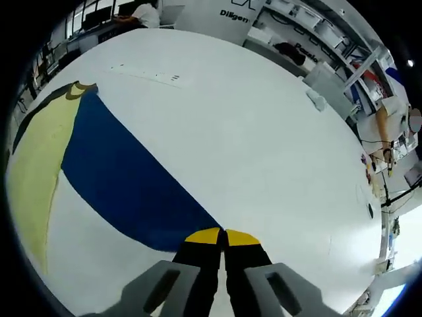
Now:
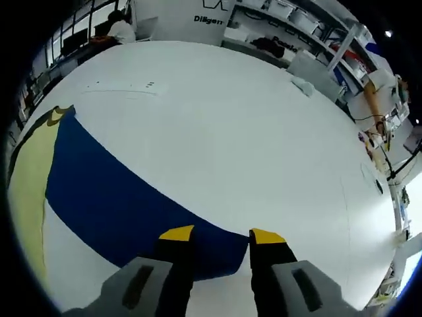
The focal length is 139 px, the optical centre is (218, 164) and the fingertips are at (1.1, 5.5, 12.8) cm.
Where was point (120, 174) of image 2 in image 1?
[142, 159]
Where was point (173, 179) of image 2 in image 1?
[189, 171]
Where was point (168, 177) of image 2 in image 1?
[185, 168]
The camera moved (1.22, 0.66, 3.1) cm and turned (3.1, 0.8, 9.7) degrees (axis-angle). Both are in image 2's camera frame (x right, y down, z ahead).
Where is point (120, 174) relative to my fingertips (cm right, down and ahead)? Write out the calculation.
Same point in image 1: (142, 159)
Lens distortion: too large to triangulate
Estimated depth ≈ 14.4 cm
Right of the camera ≈ -12.2 cm
Down from the camera ≈ 1.2 cm
Offset = (right, down, depth) - fingertips = (-12.2, 1.2, 14.4) - (1.1, 5.5, 12.8) = (-13.3, -4.3, 1.6) cm
Would closing now pinch that exact spot? no
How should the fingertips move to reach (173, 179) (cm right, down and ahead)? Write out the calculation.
Same point in image 1: (189, 171)
Lens distortion: small
Without the rotation = (189, 171) rotated by (-3.1, -0.8, -9.7) degrees = (189, 184)
Parallax in x = 189 - 173 = 16 px
Pixels from centre = 189 - 218 = -29 px
Depth = (focal length · move right - pixels from centre · move ahead) / parallax = (139 · 1.22 - (-29) · 3.1) / 16 = (169.58 - (-89.9)) / 16 = 259.48 / 16 = 16.2 cm
Right of the camera ≈ -5.4 cm
Down from the camera ≈ 1.9 cm
Offset = (right, down, depth) - fingertips = (-5.4, 1.9, 16.2) - (1.1, 5.5, 12.8) = (-6.5, -3.6, 3.4) cm
Would closing now pinch that exact spot? no
